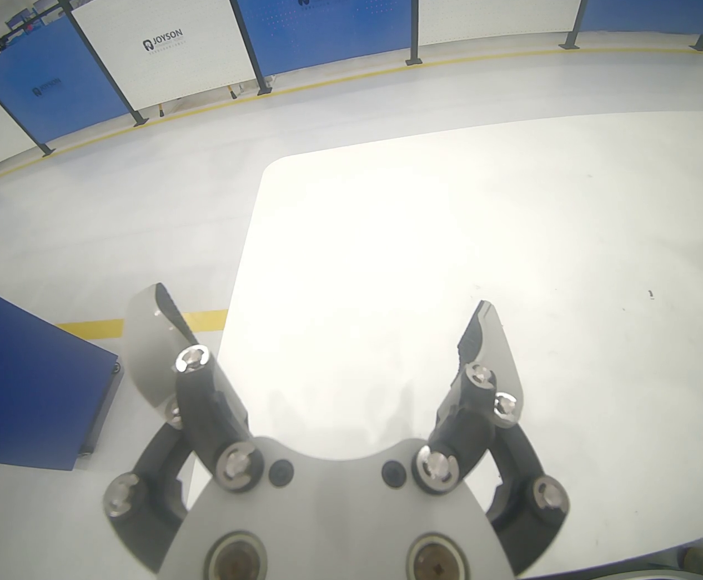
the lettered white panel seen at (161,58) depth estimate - 234.1cm
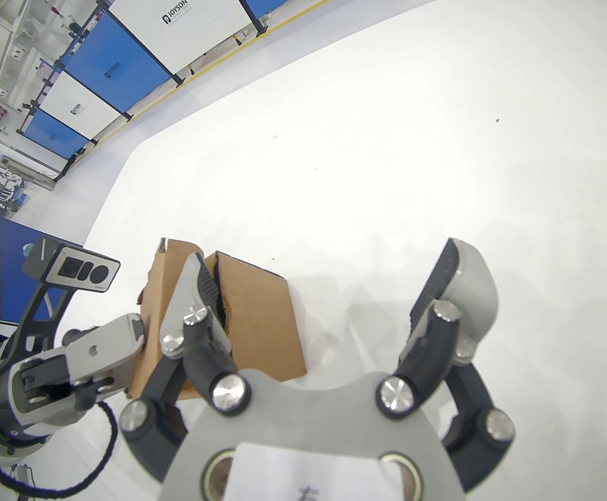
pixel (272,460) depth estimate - 4.5cm
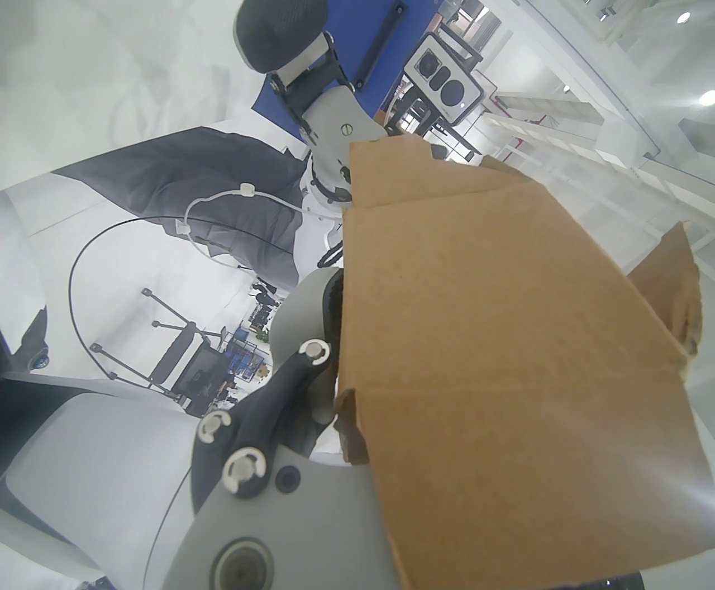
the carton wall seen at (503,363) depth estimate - 6.5cm
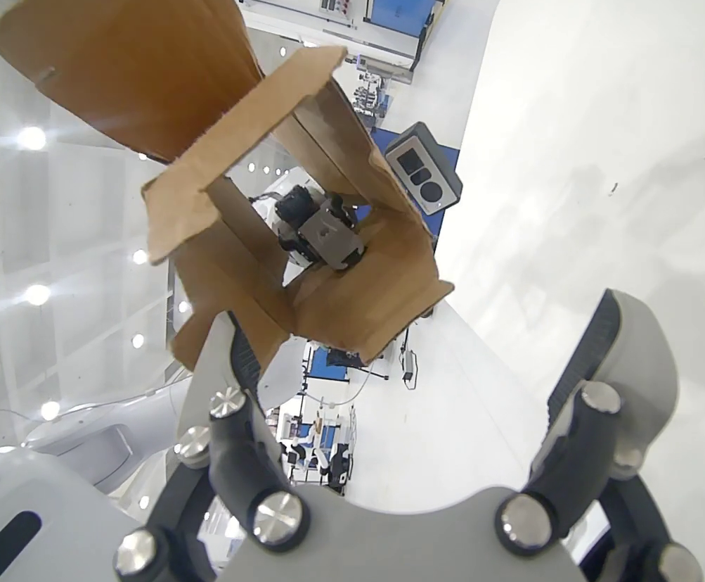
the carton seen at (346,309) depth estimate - 15.9cm
